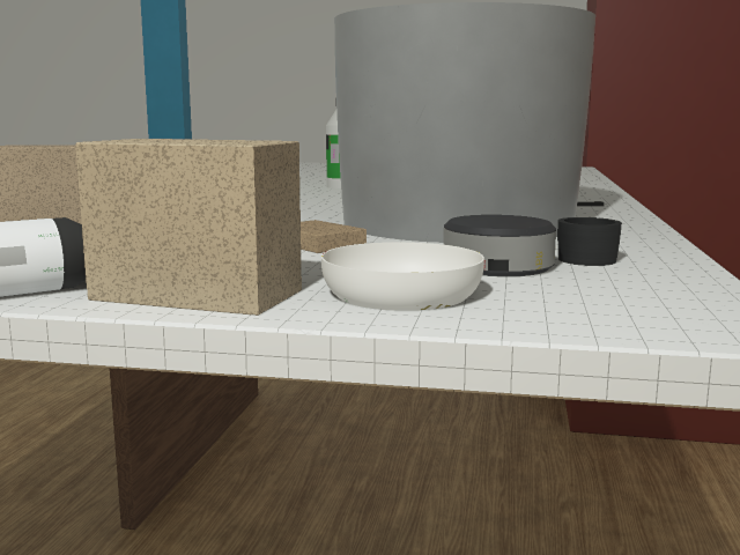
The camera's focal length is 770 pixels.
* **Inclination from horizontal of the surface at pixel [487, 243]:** 90 degrees
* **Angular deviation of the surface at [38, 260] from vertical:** 2 degrees
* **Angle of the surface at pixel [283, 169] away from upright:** 0 degrees
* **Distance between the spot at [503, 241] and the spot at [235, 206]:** 0.204 metres
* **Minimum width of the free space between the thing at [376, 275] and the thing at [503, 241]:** 0.026 metres
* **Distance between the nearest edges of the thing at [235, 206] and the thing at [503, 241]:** 0.125 metres
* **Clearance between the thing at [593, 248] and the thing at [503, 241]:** 0.012 metres
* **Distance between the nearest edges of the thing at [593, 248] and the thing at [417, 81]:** 0.069 metres
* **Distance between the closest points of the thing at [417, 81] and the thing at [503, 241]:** 0.059 metres
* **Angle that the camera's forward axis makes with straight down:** 78 degrees
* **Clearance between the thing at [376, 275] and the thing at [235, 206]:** 0.014 metres
